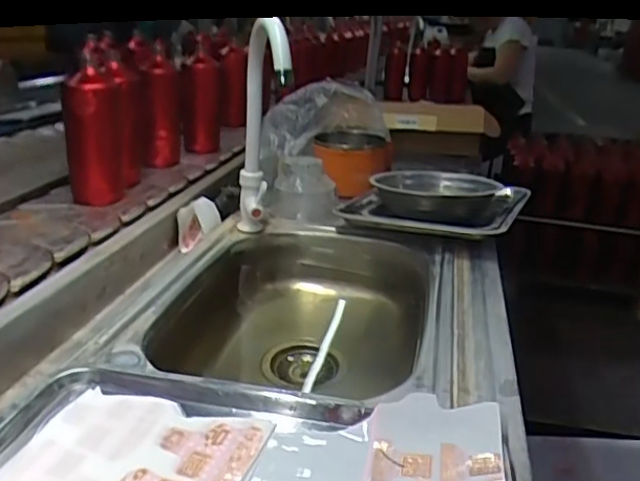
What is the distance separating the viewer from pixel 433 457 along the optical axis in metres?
0.451

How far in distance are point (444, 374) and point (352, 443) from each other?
13.2cm

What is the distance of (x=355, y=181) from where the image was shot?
3.331 feet

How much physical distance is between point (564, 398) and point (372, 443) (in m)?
1.261

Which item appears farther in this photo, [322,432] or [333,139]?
[333,139]

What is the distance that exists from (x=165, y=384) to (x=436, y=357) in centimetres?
26.1

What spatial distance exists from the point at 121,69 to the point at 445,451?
712 millimetres

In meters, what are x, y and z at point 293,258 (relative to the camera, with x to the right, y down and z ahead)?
(-0.041, 0.028, 0.928)

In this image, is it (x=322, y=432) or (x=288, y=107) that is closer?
(x=322, y=432)

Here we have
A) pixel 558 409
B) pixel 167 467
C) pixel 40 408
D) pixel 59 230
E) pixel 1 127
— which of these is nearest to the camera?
pixel 167 467

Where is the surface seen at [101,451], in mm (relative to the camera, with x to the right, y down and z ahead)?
(-164, 158, 452)

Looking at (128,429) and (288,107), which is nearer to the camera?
(128,429)

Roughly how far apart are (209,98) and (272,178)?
30.5 centimetres

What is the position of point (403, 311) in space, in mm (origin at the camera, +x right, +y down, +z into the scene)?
(108, 91, 778)

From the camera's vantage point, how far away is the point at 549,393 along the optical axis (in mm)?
1572

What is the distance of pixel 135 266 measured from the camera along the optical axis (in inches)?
31.10

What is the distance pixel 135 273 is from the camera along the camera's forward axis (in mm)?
792

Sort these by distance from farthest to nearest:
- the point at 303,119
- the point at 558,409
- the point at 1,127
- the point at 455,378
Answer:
the point at 558,409
the point at 1,127
the point at 303,119
the point at 455,378

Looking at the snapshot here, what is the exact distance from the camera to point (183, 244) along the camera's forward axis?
0.901 m

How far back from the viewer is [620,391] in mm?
1587

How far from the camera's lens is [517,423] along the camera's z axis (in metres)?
0.501

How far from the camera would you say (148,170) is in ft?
3.516

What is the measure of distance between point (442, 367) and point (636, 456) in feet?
2.528
